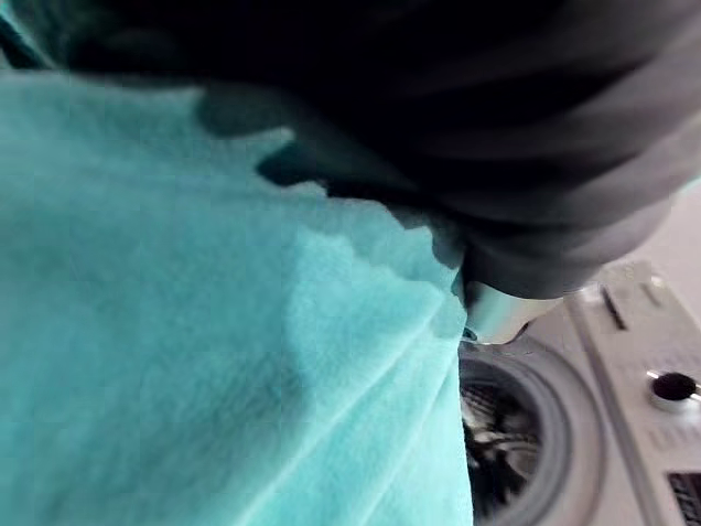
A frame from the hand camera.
Question: So how far away from us is the surface at column 530, row 504 in this picture in millimetres?
Answer: About 429 mm

Question: Along the viewing direction, how far away is the surface at column 386, row 259 in millimetres?
Answer: About 70 mm

Question: Which is farther from the spot the photo was taken from, the surface at column 448, row 148 or the surface at column 546, row 425?
Answer: The surface at column 546, row 425

Question: what is distance of the surface at column 369, row 255 to the camera
(Unit: millimetres)
Answer: About 69 mm

Question: Please report the distance between the lens and the surface at column 337, row 270. (Unit: millimetres)
Answer: About 67 mm

Question: So how far away from us is the surface at column 8, row 92 in this picture in millimetres?
Answer: About 53 mm

